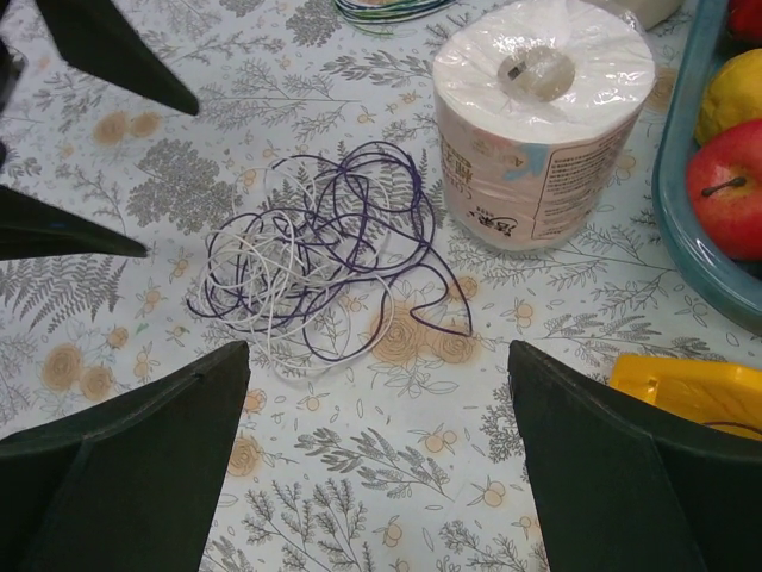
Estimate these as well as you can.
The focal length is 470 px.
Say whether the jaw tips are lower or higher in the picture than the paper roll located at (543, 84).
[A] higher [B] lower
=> [B] lower
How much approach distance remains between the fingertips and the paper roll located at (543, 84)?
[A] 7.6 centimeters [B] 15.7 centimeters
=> [B] 15.7 centimeters
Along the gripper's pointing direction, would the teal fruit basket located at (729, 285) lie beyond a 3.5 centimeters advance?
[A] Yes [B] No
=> [A] Yes
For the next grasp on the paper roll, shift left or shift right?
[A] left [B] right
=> [B] right
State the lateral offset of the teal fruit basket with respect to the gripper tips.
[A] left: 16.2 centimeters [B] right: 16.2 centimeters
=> [B] right: 16.2 centimeters
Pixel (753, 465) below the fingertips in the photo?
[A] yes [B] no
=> [A] yes
